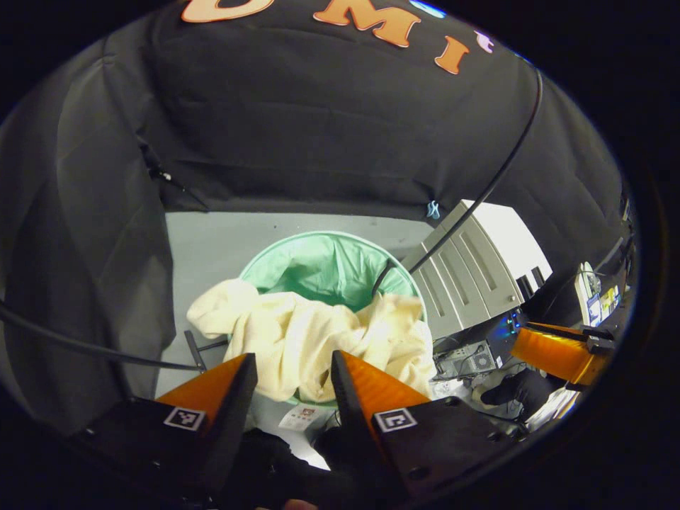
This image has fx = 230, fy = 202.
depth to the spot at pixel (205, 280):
688mm.
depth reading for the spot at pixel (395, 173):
942mm.
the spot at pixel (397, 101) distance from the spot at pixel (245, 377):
940mm.
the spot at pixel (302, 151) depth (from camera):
760mm.
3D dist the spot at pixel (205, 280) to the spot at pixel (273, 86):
792mm.
